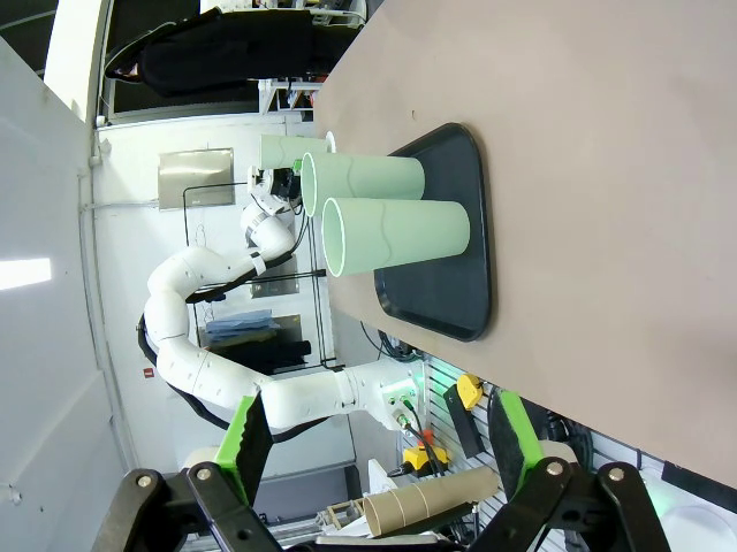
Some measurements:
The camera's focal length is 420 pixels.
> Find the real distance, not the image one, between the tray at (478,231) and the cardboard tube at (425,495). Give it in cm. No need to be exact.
48
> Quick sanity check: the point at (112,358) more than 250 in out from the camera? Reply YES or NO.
NO
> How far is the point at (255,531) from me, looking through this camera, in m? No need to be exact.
0.07
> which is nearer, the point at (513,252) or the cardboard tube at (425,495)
point at (513,252)
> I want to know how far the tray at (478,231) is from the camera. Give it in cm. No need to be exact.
46
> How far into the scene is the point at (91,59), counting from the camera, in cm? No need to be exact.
290
